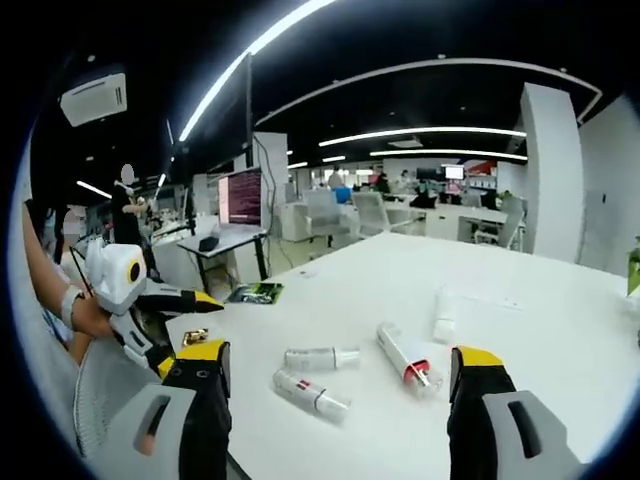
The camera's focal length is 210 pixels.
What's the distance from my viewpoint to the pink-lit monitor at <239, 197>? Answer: ~2.5 feet.
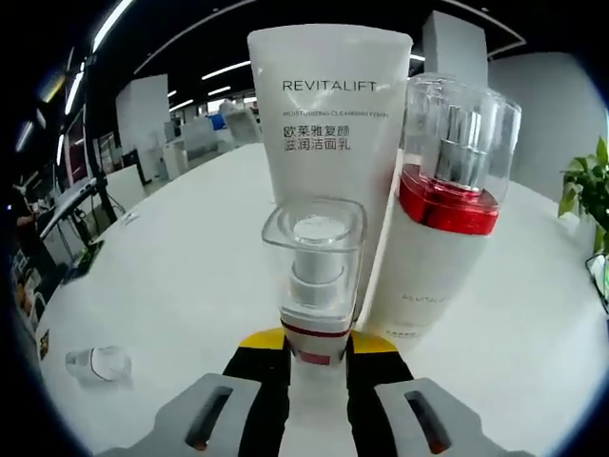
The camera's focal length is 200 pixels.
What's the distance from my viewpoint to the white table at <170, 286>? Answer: ~0.6 feet.
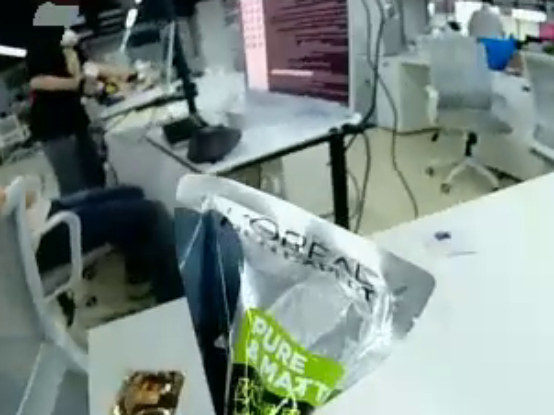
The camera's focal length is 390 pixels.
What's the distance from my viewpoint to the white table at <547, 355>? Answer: ~0.9 feet.
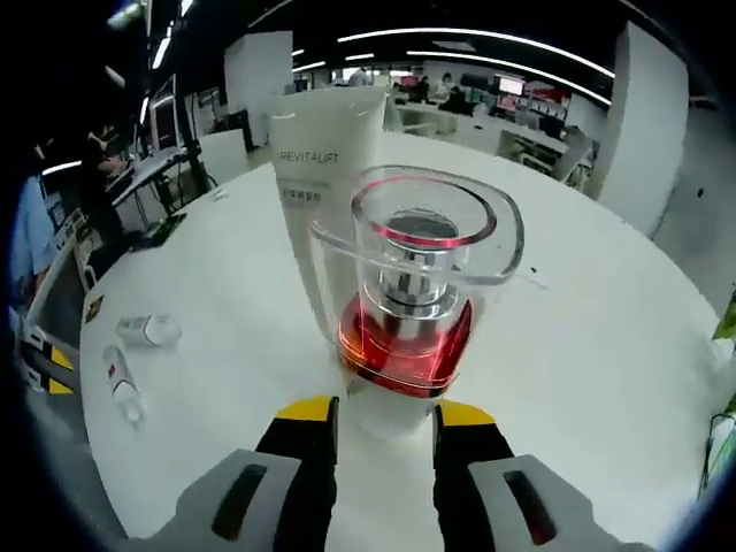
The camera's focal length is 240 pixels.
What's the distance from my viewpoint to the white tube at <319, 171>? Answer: ~0.3 feet.
